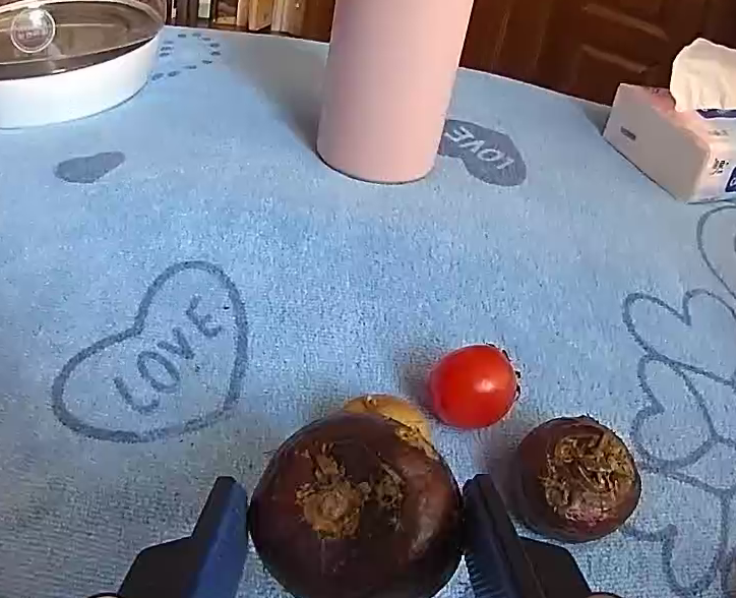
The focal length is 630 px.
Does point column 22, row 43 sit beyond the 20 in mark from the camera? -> no
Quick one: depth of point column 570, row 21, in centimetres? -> 112.7
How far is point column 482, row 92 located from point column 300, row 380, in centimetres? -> 31.5
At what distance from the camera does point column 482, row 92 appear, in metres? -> 0.434
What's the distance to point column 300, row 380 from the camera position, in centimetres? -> 19.5
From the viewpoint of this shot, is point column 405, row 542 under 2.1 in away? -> no
